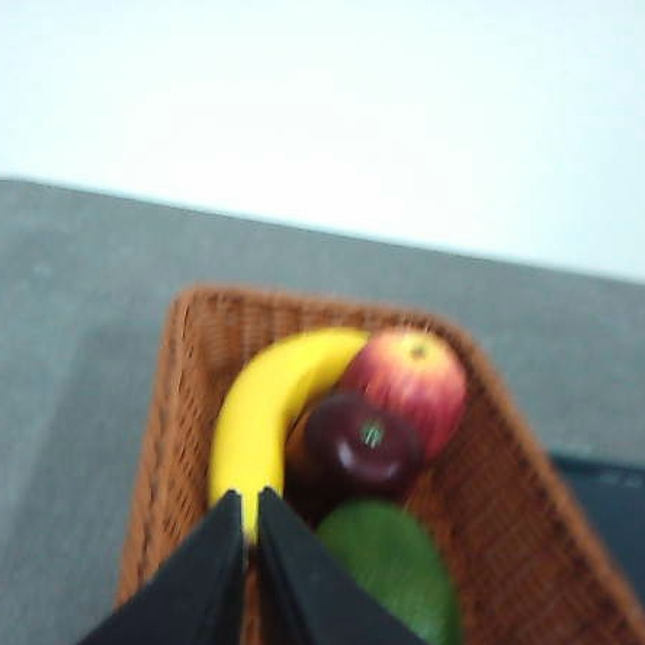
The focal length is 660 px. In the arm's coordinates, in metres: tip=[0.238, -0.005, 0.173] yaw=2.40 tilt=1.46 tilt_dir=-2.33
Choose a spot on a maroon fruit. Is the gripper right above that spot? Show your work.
Maroon fruit: at (360, 445)
Spot straight below the gripper: below the image
Offset right in the image ≈ 0.063 m
Offset up in the image ≈ 0.152 m
Image right, in the arm's axes = (cos(yaw), sin(yaw)) = (cos(2.40), sin(2.40)) = (-0.737, 0.675)
Image up, in the arm's axes = (-sin(yaw), cos(yaw)) = (-0.675, -0.737)
Move = offset right × image right + offset up × image up = 0.063 × (-0.737, 0.675) + 0.152 × (-0.675, -0.737) = (-0.149, -0.069) m
Goal = tip + move = (0.238, -0.005) + (-0.149, -0.069) = (0.089, -0.074) m
Distance to move = √((-0.149)² + (-0.069)²) = 0.164 m
Lined up (within 0.02 m)? 0.164 ≥ 0.02, so no
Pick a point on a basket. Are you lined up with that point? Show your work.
Basket: at (516, 493)
Spot straight below the gripper: below the image
Offset right in the image ≈ 0.144 m
Offset up in the image ≈ 0.156 m
Image right, in the arm's axes = (cos(yaw), sin(yaw)) = (cos(2.40), sin(2.40)) = (-0.737, 0.675)
Image up, in the arm's axes = (-sin(yaw), cos(yaw)) = (-0.675, -0.737)
Move = offset right × image right + offset up × image up = 0.144 × (-0.737, 0.675) + 0.156 × (-0.675, -0.737) = (-0.211, -0.018) m
Goal = tip + move = (0.238, -0.005) + (-0.211, -0.018) = (0.027, -0.023) m
Distance to move = √((-0.211)² + (-0.018)²) = 0.212 m
Lined up (within 0.02 m)? 0.212 ≥ 0.02, so no
